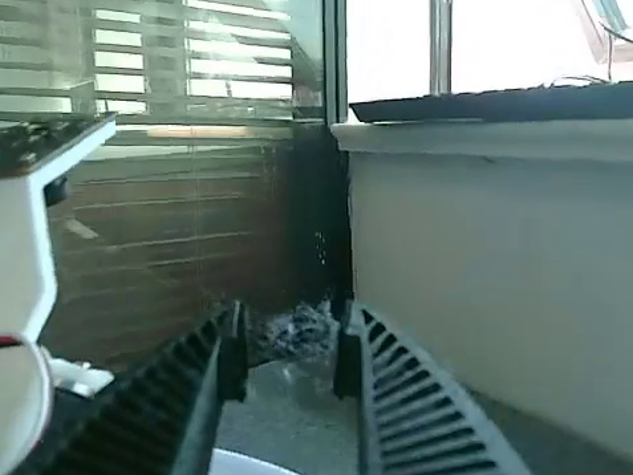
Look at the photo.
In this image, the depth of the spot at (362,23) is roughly 68.6 centimeters.
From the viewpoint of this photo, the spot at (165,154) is 62.6 centimeters away.
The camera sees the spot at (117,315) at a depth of 62.9 centimeters.
